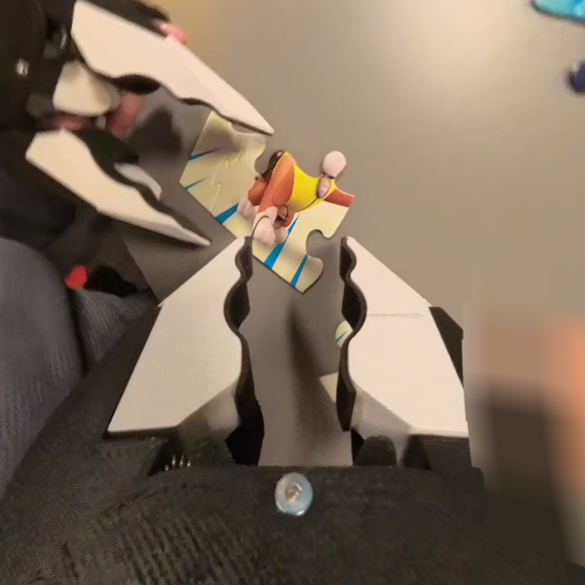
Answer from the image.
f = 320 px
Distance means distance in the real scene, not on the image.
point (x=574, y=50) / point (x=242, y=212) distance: 16.7 cm
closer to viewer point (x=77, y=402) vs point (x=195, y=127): point (x=77, y=402)
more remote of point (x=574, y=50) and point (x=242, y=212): point (x=242, y=212)
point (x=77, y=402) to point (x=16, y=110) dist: 16.5 cm
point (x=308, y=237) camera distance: 17.5 cm
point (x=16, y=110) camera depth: 15.3 cm
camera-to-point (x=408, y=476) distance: 5.4 cm
